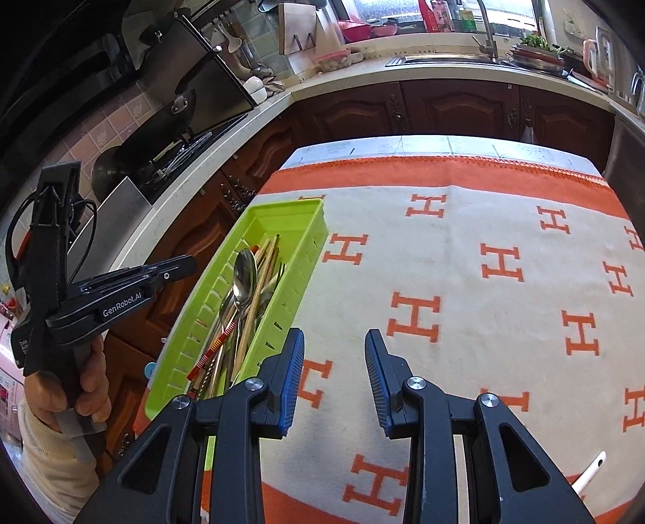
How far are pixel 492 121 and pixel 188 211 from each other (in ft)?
2.74

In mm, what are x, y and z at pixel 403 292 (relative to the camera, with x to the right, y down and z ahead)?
(66, 16, 227)

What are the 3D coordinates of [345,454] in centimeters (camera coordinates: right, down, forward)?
(0.9, 14.0, 15.7)

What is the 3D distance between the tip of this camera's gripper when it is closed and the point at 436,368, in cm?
10.1

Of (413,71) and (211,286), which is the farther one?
(413,71)

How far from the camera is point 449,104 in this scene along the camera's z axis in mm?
535

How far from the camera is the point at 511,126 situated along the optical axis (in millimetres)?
496

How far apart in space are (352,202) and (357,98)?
20.62 inches

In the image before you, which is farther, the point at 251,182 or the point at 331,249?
the point at 251,182

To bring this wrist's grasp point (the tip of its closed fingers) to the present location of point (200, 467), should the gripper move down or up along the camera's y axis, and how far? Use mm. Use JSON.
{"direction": "down", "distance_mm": 22}

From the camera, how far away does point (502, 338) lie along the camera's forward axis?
0.17 metres

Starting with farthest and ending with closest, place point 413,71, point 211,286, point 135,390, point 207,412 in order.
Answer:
point 413,71
point 135,390
point 211,286
point 207,412

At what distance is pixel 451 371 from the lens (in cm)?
17.2

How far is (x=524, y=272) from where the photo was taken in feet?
0.64

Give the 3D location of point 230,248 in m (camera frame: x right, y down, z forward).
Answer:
(-0.132, -0.036, 0.296)

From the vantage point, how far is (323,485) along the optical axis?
144 millimetres

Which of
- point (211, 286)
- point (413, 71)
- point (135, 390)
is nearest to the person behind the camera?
point (211, 286)

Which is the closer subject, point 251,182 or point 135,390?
point 135,390

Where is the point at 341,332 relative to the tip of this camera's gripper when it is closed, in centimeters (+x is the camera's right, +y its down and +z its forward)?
(0.6, 1.6, 9.4)

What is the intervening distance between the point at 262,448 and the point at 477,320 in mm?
221

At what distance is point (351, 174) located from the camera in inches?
14.72

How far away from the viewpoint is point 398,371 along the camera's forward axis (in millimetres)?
91

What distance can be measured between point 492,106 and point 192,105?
852 millimetres

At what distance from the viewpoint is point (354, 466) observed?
14.9 centimetres

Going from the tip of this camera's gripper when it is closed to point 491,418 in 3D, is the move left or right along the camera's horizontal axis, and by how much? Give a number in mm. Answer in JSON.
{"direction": "right", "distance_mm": 49}

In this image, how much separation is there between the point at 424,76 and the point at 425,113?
12.5 cm

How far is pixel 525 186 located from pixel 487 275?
0.592 ft
